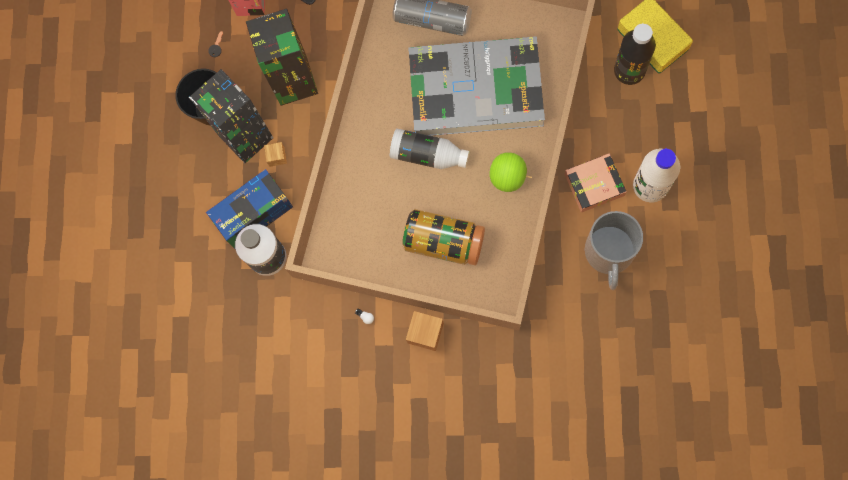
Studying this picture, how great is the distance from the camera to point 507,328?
187.5 cm

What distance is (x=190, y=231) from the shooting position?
194.1cm

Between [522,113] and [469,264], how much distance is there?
0.909 ft

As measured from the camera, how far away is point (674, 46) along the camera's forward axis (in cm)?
192.5

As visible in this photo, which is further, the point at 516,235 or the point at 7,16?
the point at 7,16

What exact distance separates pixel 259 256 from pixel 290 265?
0.060 m

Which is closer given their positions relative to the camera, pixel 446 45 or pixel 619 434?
pixel 619 434

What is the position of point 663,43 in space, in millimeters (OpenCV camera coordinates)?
(416, -342, 1928)

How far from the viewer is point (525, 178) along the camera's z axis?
1.889 metres

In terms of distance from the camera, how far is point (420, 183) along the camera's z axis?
193.5 cm

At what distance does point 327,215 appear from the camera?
1.931m

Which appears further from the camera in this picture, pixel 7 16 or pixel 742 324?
pixel 7 16

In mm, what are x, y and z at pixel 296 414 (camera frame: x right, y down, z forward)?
(-214, 293, 1862)

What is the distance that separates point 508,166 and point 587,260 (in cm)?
21.2

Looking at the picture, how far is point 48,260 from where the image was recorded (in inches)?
76.51

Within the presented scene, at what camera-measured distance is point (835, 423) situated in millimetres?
1812

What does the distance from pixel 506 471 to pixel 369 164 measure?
57.7 cm
